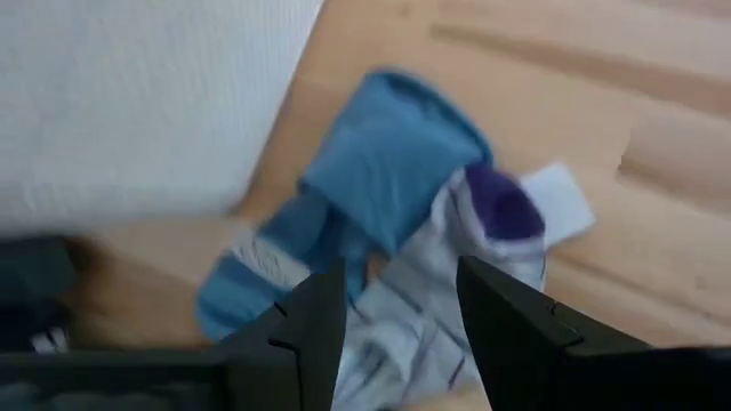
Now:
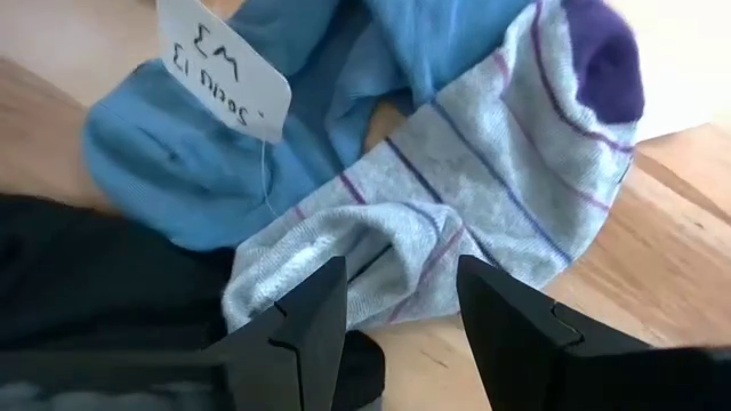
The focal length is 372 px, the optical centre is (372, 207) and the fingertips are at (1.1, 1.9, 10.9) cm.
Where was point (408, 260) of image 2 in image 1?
[399, 362]
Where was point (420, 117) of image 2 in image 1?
[394, 264]
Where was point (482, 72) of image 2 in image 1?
[422, 233]
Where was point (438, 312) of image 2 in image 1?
[433, 391]
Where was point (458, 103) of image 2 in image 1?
[413, 254]
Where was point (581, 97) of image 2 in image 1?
[490, 236]
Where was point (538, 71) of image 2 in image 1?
[459, 224]
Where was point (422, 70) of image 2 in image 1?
[385, 236]
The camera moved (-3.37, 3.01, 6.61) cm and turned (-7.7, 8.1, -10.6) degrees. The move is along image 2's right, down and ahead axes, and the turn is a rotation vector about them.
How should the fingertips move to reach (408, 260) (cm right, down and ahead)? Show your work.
Same point in image 1: (399, 362)
Lens distortion: small
Corrected for the turn = (399, 362) rotated by (7.7, -8.1, 10.6) degrees = (323, 304)
Shift in x = 323 - 408 = -85 px
Pixels from centre = 323 - 372 = -49 px
Depth = (focal length × move right - pixels from centre × move ahead) / shift = (372 × (-3.37) - (-49) × 6.61) / (-85) = (-1253.64 - (-323.89)) / (-85) = -929.75 / (-85) = 10.9 cm
Right of the camera = (x - centre x) × depth / focal length = (408 - 372) × 10.9 / 372 = 1.1 cm
Down from the camera = (y - centre y) × depth / focal length = (260 - 207) × 10.9 / 372 = 1.6 cm
From the fingertips = (right, down, depth) - fingertips = (1.1, 1.6, 10.9) - (1.1, 1.9, 10.9) = (0.0, -0.3, 0.0) cm
Between the fingers? yes
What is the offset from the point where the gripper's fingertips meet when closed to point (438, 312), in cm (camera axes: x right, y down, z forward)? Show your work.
Same point in image 1: (433, 391)
Lens distortion: small
Corrected for the turn = (433, 391) rotated by (7.7, -8.1, 10.6) degrees = (350, 334)
Shift in x = 350 - 438 = -88 px
Pixels from centre = 350 - 372 = -22 px
Depth = (focal length × move right - pixels from centre × move ahead) / shift = (372 × (-3.37) - (-22) × 6.61) / (-88) = (-1253.64 - (-145.42)) / (-88) = -1108.22 / (-88) = 12.6 cm
Right of the camera = (x - centre x) × depth / focal length = (438 - 372) × 12.6 / 372 = 2.2 cm
Down from the camera = (y - centre y) × depth / focal length = (312 - 207) × 12.6 / 372 = 3.6 cm
From the fingertips = (right, down, depth) - fingertips = (2.2, 3.6, 12.6) - (1.1, 1.9, 10.9) = (1.1, 1.7, 1.7) cm
Between the fingers? no
